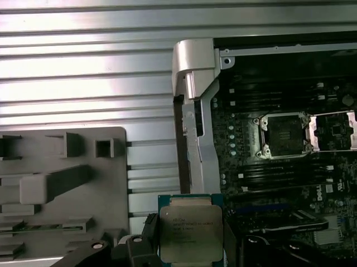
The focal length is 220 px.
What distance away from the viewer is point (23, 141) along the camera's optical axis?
1.184 feet

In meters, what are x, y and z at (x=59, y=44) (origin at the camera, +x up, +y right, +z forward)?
(0.157, -0.203, 0.374)

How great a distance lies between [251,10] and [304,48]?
0.22 metres

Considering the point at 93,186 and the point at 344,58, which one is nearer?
the point at 344,58

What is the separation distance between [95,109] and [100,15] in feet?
0.54

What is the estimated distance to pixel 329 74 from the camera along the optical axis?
356mm

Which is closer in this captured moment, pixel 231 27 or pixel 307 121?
pixel 307 121

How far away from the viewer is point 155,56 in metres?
0.38

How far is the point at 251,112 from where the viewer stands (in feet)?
1.20

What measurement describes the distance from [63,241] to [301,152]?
41.7 centimetres

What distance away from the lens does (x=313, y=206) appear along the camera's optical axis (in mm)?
364

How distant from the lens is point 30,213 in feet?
1.13

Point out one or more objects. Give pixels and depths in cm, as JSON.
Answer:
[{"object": "grey plastic tray", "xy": [56, 184], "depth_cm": 24.9}, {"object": "motherboard socket", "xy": [284, 134], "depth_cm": 36.6}, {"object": "case wall", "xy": [192, 111], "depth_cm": 22.6}, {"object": "cpu", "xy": [189, 232], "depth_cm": 15.0}]

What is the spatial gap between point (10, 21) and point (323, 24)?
55.2cm

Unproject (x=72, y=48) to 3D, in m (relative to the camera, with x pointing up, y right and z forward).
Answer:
(0.151, -0.181, 0.375)

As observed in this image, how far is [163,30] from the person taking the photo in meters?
0.38

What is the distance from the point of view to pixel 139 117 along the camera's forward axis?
37.6cm
